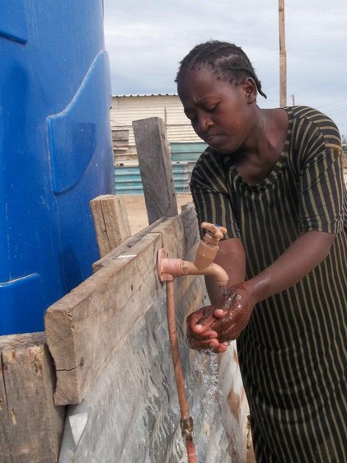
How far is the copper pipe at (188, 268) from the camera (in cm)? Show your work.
Endpoints: (157, 266), (227, 281)
True size ≈ 21.6 cm
Apparent size = √((227 - 157)² + (281 - 266)²) = 72 px
Focal length ≈ 550 px
Depth = focal length × true size / apparent size = 550 × 21.6 / 72 = 165.0 cm
